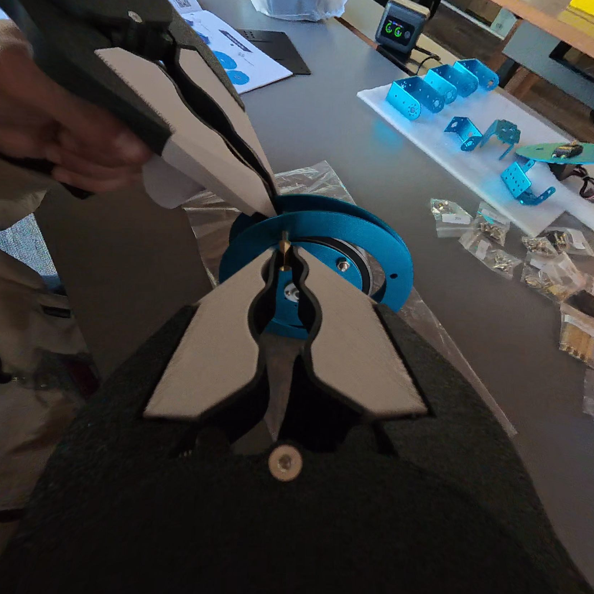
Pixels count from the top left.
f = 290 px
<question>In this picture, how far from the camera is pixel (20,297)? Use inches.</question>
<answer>8.3 inches.</answer>
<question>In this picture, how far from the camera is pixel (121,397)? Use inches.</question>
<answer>2.6 inches.</answer>
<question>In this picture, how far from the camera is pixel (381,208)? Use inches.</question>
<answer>12.6 inches.</answer>
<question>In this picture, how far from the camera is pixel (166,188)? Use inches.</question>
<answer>6.0 inches.</answer>
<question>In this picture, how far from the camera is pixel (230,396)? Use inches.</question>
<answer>2.7 inches.</answer>
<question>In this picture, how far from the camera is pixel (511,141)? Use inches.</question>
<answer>15.3 inches.</answer>
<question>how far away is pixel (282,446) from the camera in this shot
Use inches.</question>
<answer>2.2 inches.</answer>
